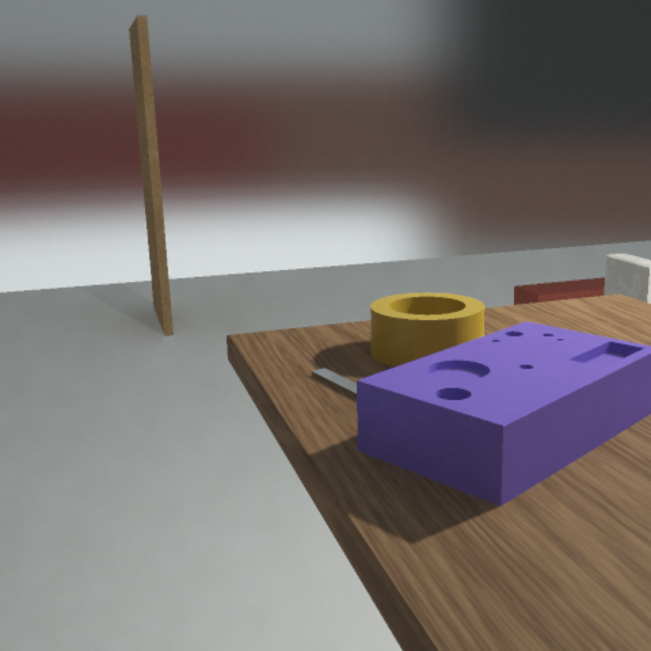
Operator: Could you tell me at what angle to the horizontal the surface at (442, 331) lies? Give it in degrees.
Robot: 90
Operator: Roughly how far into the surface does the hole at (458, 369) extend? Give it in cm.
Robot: 0.6
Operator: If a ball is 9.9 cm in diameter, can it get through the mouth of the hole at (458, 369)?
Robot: no
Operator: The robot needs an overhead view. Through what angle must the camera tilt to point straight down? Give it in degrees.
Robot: 75
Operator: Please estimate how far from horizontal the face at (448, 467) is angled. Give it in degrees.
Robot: 90
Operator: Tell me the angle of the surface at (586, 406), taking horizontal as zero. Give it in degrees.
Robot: 90
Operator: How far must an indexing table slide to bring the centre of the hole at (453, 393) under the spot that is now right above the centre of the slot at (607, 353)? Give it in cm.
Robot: 15.1
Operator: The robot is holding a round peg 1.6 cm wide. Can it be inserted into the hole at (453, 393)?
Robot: yes
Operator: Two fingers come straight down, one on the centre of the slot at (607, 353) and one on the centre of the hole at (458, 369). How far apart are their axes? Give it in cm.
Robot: 12.2
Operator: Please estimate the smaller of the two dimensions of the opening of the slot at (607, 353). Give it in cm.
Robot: 2.9
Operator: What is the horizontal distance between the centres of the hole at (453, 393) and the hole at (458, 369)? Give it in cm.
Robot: 5.1
